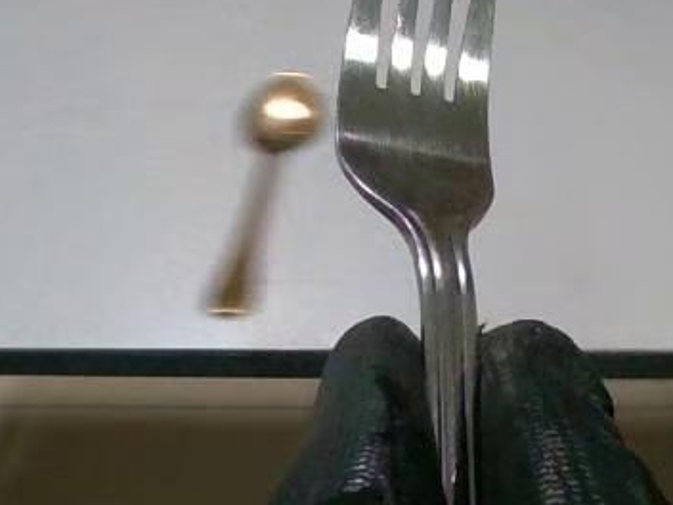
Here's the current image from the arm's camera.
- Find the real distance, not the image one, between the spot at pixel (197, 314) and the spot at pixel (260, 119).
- 14.9 centimeters
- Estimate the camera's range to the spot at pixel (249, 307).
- 31.7 centimeters
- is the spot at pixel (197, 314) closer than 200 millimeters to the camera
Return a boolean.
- false
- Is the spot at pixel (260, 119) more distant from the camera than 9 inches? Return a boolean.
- true
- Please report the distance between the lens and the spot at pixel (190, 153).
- 41.6 centimeters
